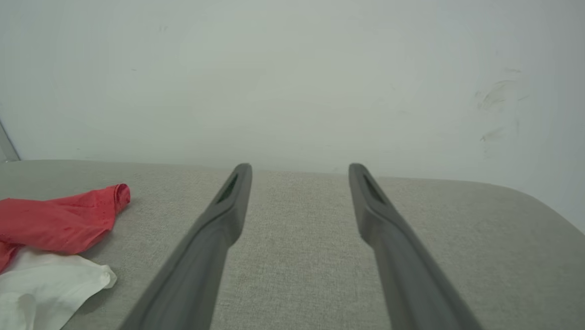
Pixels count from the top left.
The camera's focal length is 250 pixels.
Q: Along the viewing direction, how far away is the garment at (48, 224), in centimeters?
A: roughly 24.5 centimeters
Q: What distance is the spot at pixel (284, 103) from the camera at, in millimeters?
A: roughly 579 millimeters
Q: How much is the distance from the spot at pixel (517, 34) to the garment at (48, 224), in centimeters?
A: roughly 78.3 centimeters
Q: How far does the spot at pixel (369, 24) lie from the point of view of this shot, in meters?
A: roughly 0.477 meters
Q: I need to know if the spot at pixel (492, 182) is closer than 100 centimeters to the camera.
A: yes
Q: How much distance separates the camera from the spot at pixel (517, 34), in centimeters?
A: roughly 43.9 centimeters
